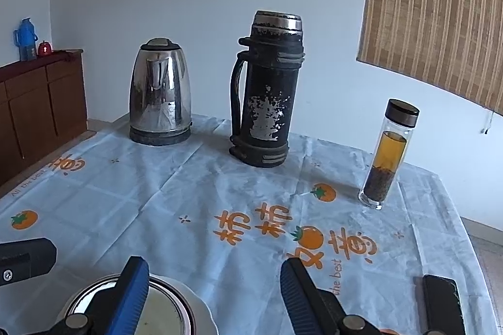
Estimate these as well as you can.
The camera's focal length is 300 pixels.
Looking from the camera, where would a wedge on the black jug stop it from drifting sideways into the steel kettle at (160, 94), left or right? -> left
Sliding the camera sideways to centre the steel kettle, which way should it move, left or right? -> left
